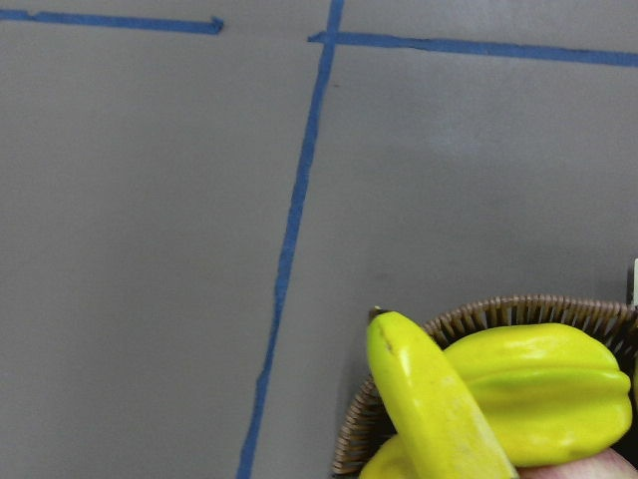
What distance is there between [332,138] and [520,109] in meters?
0.132

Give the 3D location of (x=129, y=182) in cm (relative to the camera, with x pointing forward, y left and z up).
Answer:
(36.2, 15.0, 4.4)

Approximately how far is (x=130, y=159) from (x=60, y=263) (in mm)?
99

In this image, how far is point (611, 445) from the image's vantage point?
23.9 cm

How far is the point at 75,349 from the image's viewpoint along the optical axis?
35.2 cm

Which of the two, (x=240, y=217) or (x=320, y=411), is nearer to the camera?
(x=320, y=411)

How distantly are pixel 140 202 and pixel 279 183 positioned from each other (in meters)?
0.112

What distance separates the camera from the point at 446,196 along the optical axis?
32.0 cm

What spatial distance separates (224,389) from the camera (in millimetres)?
328

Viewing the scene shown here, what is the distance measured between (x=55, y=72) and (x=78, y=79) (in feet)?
0.078

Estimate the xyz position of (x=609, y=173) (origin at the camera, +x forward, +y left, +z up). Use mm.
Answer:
(304, -191, 43)

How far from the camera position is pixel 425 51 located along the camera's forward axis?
33.5cm

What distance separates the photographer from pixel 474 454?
0.669ft

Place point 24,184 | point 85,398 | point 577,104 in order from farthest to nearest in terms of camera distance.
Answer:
point 24,184
point 85,398
point 577,104

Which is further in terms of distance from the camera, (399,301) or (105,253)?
(105,253)

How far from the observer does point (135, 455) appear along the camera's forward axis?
33.3 centimetres

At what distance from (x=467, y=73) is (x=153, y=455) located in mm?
354

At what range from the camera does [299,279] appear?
32.9 centimetres

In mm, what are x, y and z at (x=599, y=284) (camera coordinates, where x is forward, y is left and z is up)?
(296, -180, -30)

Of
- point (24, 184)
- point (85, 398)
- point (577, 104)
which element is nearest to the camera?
point (577, 104)

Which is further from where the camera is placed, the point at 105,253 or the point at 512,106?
the point at 105,253

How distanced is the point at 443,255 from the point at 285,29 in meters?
0.210

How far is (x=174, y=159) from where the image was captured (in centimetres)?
35.7
